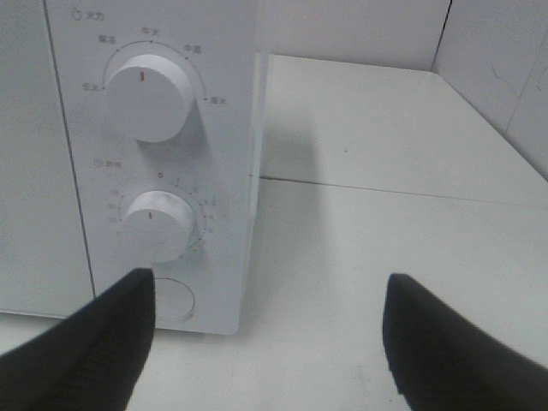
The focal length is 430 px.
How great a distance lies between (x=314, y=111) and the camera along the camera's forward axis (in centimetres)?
73.1

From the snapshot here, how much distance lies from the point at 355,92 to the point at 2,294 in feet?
2.34

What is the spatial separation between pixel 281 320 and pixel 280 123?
0.39 m

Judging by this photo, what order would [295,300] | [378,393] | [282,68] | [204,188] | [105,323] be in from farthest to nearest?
[282,68] → [295,300] → [378,393] → [204,188] → [105,323]

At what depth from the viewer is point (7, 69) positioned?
0.676 ft

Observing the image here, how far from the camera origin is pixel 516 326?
0.35 meters

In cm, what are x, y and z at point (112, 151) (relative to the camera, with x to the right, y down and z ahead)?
(-8.4, -2.0, 22.4)

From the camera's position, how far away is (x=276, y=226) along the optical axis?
43.2 centimetres

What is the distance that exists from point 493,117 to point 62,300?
0.73 m

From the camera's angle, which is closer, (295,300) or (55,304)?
(55,304)

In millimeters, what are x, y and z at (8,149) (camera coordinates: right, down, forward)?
(-140, -21, 227)

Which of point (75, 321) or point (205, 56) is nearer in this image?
point (75, 321)

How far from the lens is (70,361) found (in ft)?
0.25

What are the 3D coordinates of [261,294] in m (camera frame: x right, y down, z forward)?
(-0.010, 0.085, 0.348)

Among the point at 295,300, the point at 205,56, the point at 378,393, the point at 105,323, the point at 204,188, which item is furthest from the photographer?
the point at 295,300

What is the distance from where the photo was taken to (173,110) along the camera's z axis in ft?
0.64

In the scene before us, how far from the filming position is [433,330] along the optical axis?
92 mm

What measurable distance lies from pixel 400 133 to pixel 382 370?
0.46 meters

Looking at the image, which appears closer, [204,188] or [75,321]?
[75,321]

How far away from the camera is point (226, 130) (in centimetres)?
21.7

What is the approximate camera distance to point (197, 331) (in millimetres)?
311

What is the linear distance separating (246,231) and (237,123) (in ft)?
0.22

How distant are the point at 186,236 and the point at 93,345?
150mm
